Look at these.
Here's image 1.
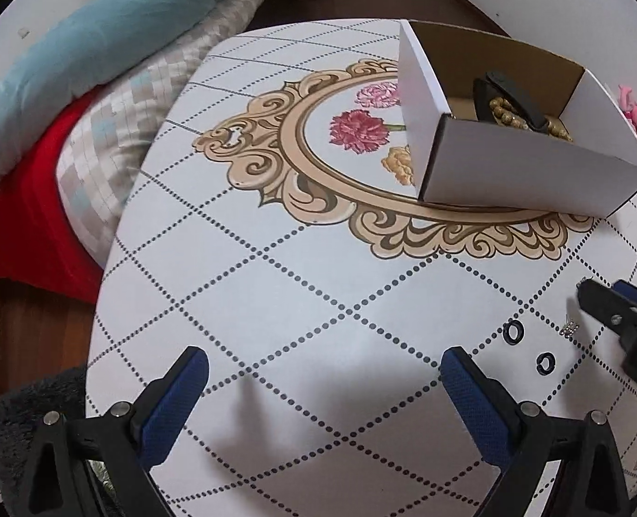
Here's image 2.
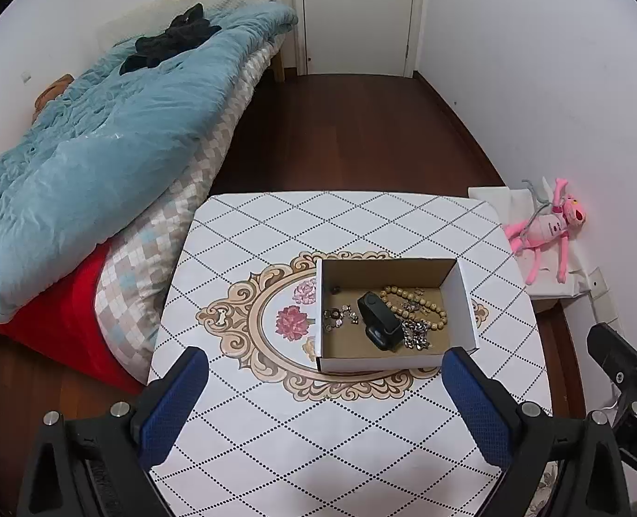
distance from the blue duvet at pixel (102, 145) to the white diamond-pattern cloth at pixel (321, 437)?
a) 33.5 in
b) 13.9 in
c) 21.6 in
c)

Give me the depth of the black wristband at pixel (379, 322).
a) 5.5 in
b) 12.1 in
b)

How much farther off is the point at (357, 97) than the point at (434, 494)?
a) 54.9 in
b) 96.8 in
a)

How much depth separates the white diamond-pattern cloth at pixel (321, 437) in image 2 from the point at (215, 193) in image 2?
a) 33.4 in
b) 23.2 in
a)

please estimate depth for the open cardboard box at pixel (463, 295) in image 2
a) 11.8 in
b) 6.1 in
a)

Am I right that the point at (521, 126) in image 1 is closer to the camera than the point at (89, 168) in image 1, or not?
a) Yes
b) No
a)

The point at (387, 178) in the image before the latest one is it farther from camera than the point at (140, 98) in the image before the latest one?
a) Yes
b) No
b)

